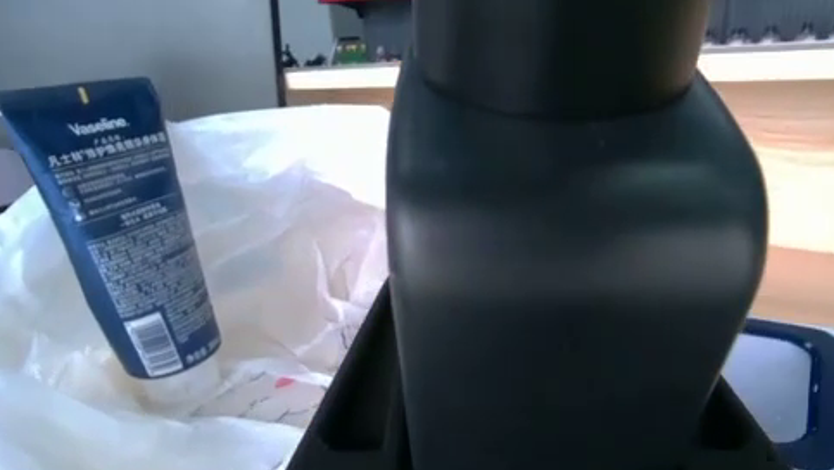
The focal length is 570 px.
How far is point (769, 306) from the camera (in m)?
0.447
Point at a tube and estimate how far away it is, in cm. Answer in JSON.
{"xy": [87, 128], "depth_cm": 32.1}
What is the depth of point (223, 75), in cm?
70.7
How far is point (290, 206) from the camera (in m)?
0.434
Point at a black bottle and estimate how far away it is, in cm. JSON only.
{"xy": [577, 213], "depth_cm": 5.1}
